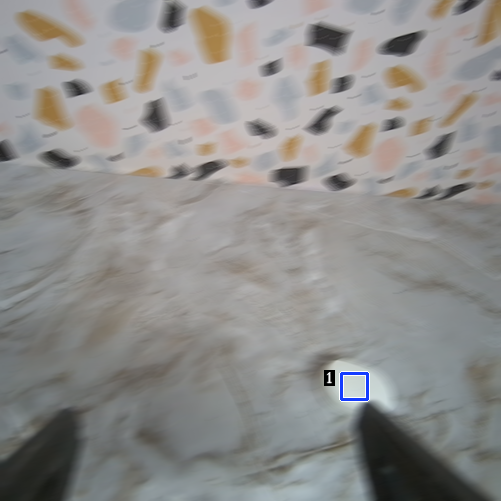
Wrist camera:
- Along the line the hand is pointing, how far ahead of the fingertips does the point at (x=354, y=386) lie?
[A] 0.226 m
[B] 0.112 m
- B
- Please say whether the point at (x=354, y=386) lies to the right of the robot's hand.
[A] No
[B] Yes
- B
